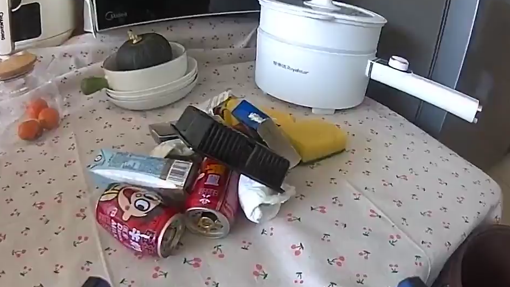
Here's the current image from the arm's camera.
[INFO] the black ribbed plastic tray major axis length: 4.8 inches
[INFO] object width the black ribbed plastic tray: 1.3 inches
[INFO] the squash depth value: 20.1 inches
